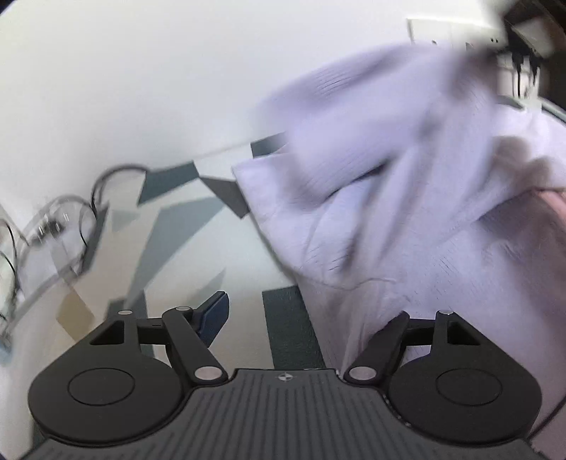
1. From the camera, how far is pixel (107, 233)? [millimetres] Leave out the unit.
305
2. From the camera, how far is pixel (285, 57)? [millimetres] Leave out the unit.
303
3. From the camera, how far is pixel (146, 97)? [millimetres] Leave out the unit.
318
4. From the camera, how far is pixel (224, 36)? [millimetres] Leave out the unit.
274
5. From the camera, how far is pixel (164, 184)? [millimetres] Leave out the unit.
346
